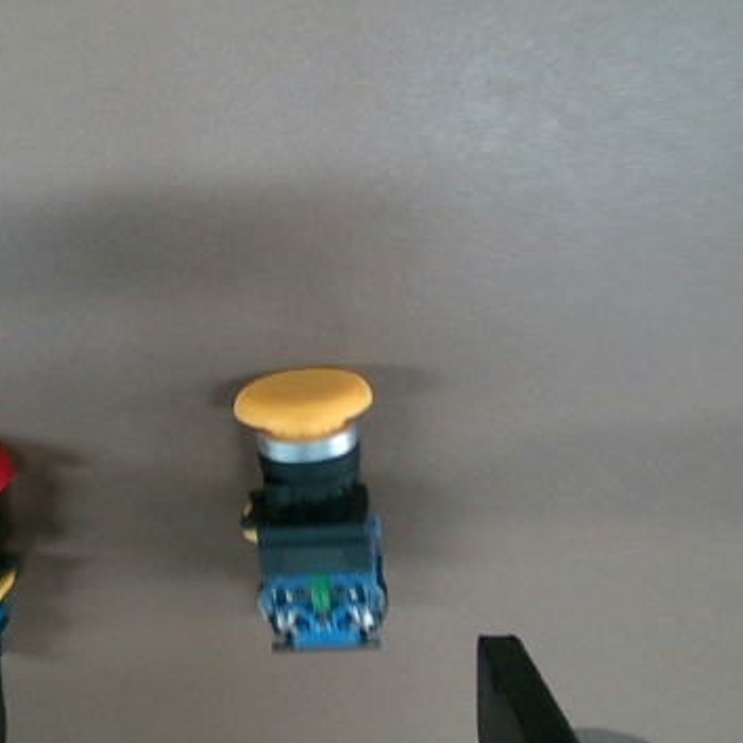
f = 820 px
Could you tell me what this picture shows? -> A camera looks at a push-button switch on a plain surface, with part of another item at one side and a dark finger poking in from below.
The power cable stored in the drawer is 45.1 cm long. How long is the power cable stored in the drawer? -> The power cable in the drawer is 45.1 cm long.
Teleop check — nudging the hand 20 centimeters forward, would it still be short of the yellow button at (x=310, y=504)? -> no
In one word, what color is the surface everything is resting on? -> Gray
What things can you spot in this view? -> There is a yellow mushroom-head push button with a blue base, part of a red-topped object at the left edge, and a dark gripper finger at the bottom.
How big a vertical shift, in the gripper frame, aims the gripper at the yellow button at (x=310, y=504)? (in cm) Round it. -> 1 centimeter up
